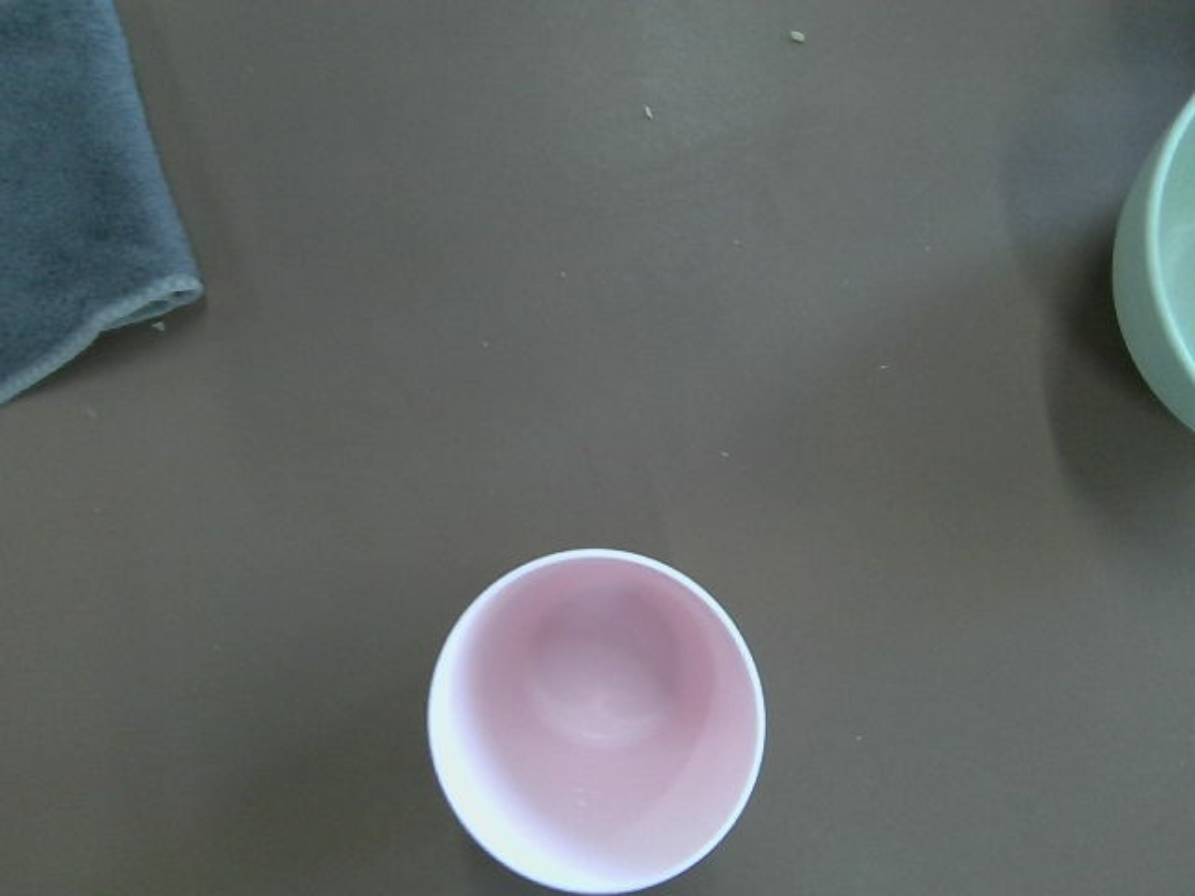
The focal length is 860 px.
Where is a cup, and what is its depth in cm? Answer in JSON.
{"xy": [594, 700], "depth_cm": 27.8}
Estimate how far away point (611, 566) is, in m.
0.21
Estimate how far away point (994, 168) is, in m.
0.29
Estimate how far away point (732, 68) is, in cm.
29.3
